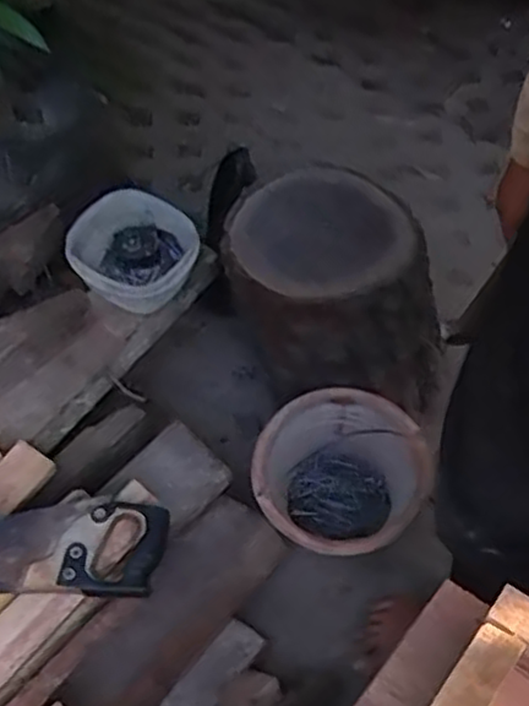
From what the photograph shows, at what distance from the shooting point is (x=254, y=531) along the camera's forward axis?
1.103m

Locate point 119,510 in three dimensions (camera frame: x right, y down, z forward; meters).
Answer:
(-0.172, 0.191, 0.941)

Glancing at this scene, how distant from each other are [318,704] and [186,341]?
0.658 meters

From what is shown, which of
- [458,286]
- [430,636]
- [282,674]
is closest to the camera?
[430,636]

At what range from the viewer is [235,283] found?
1.117 meters

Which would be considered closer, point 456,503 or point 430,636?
point 430,636

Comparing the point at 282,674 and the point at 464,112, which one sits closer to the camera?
the point at 282,674

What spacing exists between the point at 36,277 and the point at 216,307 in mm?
304

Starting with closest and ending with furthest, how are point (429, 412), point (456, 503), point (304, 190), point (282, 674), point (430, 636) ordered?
point (430, 636) < point (456, 503) < point (282, 674) < point (304, 190) < point (429, 412)

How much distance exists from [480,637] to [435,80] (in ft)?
5.654

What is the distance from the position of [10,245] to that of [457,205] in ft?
3.357

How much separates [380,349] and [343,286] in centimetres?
13.2

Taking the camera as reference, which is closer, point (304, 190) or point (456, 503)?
point (456, 503)

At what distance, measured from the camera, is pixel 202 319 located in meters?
1.420

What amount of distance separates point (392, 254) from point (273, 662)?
602 millimetres

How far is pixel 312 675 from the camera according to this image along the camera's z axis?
1058 millimetres

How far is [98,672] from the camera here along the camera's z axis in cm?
91.1

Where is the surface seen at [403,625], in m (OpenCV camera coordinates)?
(0.209, 0.410, 1.118)

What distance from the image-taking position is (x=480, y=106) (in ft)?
6.487

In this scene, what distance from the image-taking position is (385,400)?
1.217 metres

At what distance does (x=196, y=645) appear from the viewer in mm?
1024

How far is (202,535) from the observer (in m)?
1.093

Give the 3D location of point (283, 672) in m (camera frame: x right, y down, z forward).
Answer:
(0.026, 0.453, 1.059)
